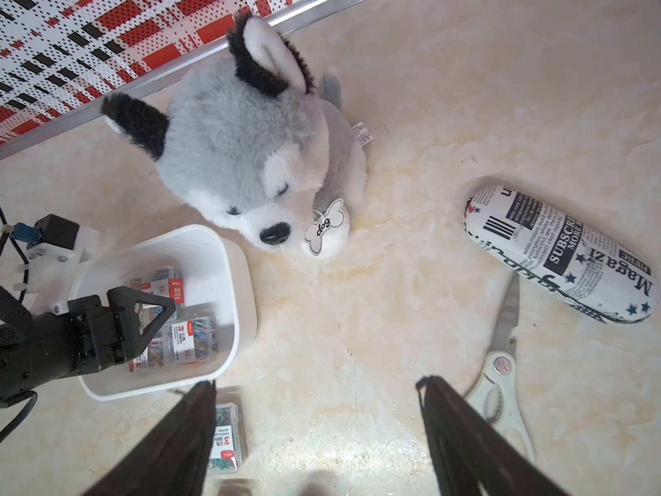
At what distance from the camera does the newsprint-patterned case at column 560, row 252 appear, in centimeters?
25.7 cm
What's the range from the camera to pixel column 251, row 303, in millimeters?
349 mm
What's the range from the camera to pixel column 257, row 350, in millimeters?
356 mm
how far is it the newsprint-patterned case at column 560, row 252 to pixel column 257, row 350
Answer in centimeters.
33.6 cm
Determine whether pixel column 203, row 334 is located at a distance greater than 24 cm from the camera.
yep
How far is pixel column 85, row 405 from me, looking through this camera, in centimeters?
41.5 cm
